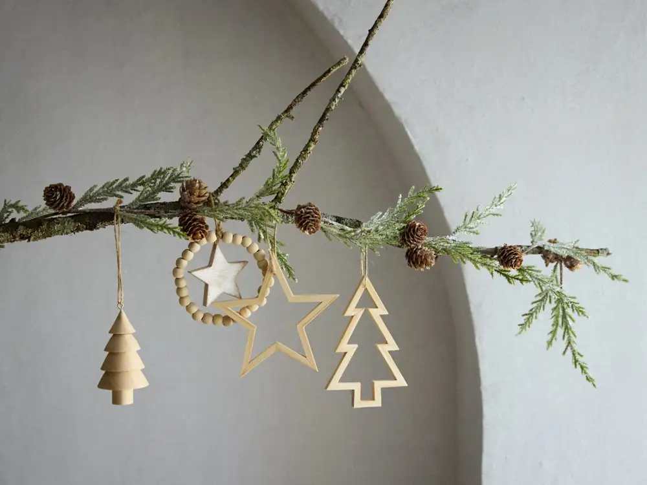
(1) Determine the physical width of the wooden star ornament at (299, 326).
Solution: Roughly 10.8cm.
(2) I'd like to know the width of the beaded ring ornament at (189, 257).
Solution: Roughly 8.6cm.
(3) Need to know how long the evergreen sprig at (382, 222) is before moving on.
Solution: Roughly 11.0cm.
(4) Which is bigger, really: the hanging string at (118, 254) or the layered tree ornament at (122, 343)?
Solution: The layered tree ornament.
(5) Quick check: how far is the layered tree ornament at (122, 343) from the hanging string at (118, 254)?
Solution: Roughly 8.5cm.
